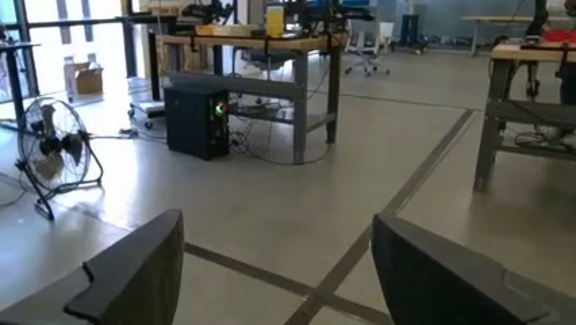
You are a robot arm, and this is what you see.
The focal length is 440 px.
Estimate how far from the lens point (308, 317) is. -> 1408 mm
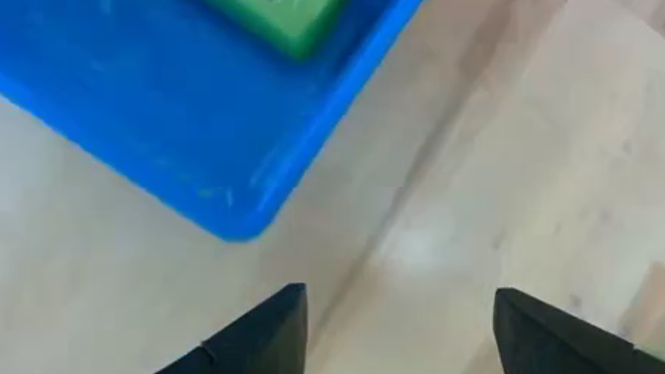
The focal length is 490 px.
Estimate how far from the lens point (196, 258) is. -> 171 mm
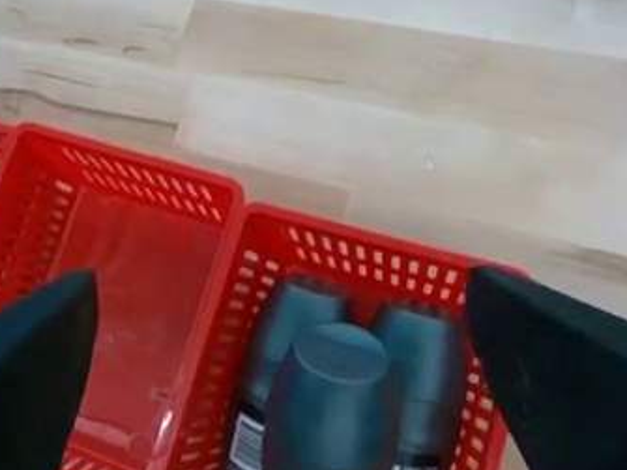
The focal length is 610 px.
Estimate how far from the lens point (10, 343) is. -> 72 mm
